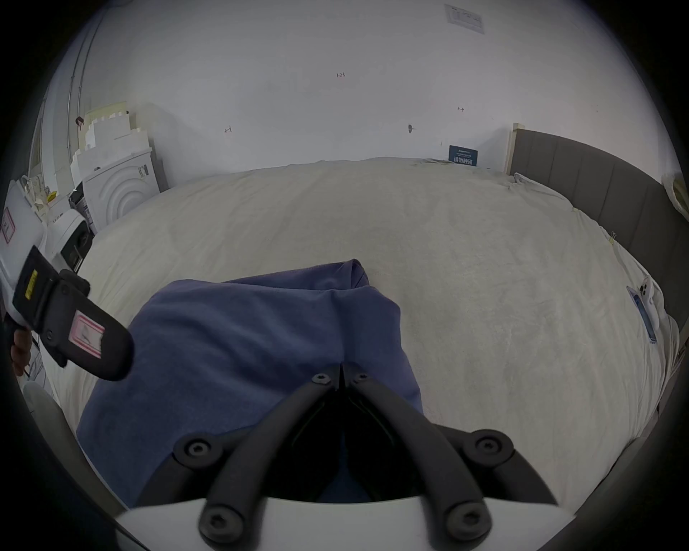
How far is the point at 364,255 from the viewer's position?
0.753 feet

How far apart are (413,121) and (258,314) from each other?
1.10 meters

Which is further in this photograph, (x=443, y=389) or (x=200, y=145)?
(x=200, y=145)

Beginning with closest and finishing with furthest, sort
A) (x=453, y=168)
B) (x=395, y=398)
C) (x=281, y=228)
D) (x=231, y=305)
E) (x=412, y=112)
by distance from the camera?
(x=395, y=398)
(x=231, y=305)
(x=281, y=228)
(x=453, y=168)
(x=412, y=112)

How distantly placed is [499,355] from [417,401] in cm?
8.4

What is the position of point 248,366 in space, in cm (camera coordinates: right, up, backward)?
(-6.7, -6.3, -12.4)

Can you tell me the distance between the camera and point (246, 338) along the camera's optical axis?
5.26 inches

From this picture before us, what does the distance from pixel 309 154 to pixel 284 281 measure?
100.5 cm

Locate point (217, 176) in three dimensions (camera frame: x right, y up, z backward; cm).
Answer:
(-69.8, 54.7, -89.3)

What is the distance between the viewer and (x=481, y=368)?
123 millimetres

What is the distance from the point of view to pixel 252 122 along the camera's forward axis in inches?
32.25

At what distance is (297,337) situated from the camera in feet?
0.44

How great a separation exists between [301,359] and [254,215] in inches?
11.79

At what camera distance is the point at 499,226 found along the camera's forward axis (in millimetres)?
284

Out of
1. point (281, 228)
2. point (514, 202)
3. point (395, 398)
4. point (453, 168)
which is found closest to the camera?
point (395, 398)

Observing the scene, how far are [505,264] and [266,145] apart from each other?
116.6cm

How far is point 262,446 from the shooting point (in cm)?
4.2

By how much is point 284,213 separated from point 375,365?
0.955 feet

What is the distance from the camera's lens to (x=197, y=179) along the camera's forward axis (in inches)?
36.93

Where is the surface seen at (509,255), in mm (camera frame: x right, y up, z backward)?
(231, 29, -225)

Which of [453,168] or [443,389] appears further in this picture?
[453,168]

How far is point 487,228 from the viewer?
0.913ft

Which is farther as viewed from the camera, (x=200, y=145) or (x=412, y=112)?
(x=200, y=145)
